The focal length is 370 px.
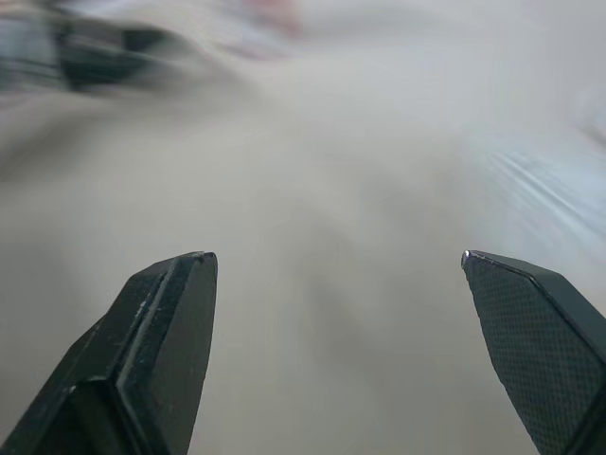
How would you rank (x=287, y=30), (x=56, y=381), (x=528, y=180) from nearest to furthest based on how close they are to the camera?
(x=56, y=381) → (x=528, y=180) → (x=287, y=30)

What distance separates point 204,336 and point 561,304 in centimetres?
7.1

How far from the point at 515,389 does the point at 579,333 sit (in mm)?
23

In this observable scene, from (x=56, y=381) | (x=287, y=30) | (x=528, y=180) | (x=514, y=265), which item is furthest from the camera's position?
(x=287, y=30)

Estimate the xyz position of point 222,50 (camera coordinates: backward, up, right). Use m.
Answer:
(-0.377, 0.184, -0.085)

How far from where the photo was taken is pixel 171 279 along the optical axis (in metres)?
0.073

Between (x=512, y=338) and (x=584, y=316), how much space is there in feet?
0.055

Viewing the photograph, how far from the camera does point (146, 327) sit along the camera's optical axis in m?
0.061

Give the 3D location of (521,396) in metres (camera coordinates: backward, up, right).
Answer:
(-0.075, -0.034, 0.044)

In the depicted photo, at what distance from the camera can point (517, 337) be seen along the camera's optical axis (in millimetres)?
76

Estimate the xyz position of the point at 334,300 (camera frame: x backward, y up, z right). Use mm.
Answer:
(-150, -29, 12)

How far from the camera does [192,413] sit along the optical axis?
0.070m

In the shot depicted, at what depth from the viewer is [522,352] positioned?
74 mm

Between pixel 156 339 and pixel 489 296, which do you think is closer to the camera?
pixel 156 339

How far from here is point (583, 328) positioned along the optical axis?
0.200 feet

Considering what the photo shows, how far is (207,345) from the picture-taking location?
8.5 centimetres

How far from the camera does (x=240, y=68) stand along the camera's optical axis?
34.7 centimetres

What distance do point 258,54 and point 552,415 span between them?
0.371 m

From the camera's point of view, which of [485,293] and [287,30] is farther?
[287,30]

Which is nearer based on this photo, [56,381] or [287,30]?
[56,381]

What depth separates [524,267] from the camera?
7.8 centimetres
